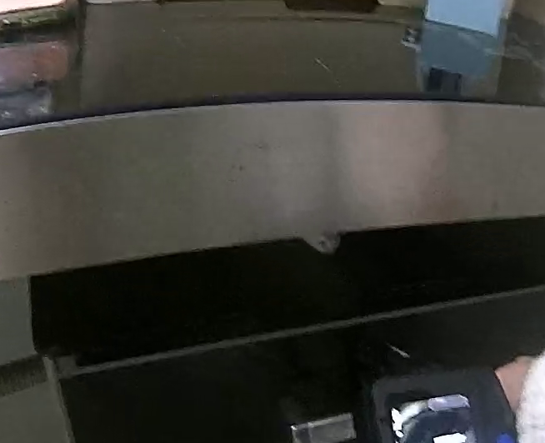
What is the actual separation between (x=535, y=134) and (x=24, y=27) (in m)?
0.311

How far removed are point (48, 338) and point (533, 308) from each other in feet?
1.279

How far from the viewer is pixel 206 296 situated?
420mm

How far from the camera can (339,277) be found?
451 millimetres

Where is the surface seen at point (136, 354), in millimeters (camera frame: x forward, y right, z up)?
(381, -87, -83)

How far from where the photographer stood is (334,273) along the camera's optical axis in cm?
45.3

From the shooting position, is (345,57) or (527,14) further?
(527,14)

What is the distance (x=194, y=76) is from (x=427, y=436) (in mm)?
200

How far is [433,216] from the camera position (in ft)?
1.074

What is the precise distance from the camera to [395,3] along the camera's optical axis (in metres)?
0.495

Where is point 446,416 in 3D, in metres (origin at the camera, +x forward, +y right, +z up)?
(0.275, 0.083, -0.090)

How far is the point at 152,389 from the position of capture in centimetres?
39.8

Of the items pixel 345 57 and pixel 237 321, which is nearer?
pixel 345 57

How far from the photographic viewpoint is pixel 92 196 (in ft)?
0.835

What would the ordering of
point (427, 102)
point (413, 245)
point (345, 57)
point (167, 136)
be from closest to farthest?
point (167, 136) < point (427, 102) < point (345, 57) < point (413, 245)

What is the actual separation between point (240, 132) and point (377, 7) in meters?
0.270

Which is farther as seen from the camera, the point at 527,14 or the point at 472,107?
the point at 527,14

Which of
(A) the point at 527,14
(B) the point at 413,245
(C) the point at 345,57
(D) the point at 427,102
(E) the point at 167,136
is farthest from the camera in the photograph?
(A) the point at 527,14

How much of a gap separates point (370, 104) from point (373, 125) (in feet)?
0.037

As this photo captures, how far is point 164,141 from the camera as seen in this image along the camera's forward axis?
0.255 m

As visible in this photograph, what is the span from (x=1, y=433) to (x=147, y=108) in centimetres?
89.9

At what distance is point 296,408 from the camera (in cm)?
43.7

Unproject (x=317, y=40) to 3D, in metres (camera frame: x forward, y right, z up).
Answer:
(0.357, 0.026, 0.108)
